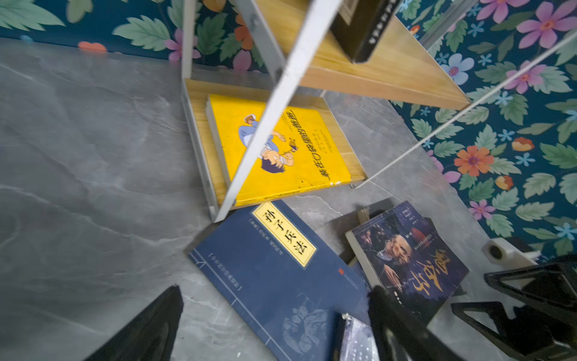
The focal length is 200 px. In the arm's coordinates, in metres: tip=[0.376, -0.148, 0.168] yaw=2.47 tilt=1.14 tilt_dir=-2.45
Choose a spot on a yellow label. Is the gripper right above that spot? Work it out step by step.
Yellow label: pixel (284, 233)
Spot straight below the gripper: (217, 319)
Error right in the picture ~ 0.067 m
Error up in the picture ~ 0.089 m
Picture right, in the arm's axes = (cos(yaw), sin(yaw)) = (cos(2.47), sin(2.47)) = (-0.783, 0.622)
Picture up, in the arm's axes = (-sin(yaw), cos(yaw)) = (-0.622, -0.783)
Move = error right * picture right + error up * picture up = 0.067 * (-0.783, 0.622) + 0.089 * (-0.622, -0.783) = (-0.108, -0.028) m
New position = tip + move = (0.376, -0.148) + (-0.108, -0.028) = (0.268, -0.176) m
Distance to move = sqrt((-0.108)**2 + (-0.028)**2) = 0.112 m
Lined up (within 0.02 m)? 0.112 >= 0.02, so no
